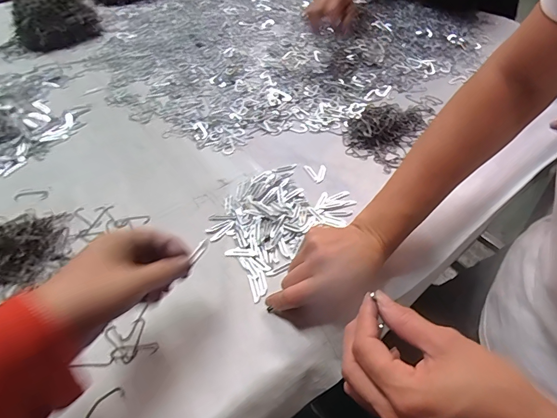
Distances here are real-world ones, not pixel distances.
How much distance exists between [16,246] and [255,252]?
0.804 feet

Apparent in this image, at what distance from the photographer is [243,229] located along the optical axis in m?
0.446

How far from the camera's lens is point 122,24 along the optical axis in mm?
919

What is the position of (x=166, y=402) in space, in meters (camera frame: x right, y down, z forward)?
(-0.089, 0.158, 0.332)

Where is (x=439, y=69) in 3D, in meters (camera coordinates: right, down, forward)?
(0.312, -0.271, 0.676)

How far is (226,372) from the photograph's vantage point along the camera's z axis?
1.123 feet

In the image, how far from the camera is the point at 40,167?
56.2 cm

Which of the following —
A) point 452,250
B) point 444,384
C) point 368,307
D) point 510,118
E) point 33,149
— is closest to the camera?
point 444,384

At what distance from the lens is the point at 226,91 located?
680mm

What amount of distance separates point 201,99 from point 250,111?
102 millimetres

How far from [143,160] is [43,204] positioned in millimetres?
128

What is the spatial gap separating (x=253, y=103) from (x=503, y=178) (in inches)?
16.08

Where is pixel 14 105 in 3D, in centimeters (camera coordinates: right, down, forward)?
(-40.8, -16.5, 65.3)

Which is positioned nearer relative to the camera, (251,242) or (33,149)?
(251,242)

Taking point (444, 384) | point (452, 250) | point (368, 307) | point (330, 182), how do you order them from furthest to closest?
point (330, 182) > point (452, 250) > point (368, 307) > point (444, 384)

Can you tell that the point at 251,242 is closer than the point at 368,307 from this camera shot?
No

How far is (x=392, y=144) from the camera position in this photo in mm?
532

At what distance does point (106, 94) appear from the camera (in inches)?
27.58

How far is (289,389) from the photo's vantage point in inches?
13.29

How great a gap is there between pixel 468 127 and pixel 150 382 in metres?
0.364

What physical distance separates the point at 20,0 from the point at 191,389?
2.778 ft

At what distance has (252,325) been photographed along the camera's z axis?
1.222 feet

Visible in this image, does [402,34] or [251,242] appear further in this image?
[402,34]
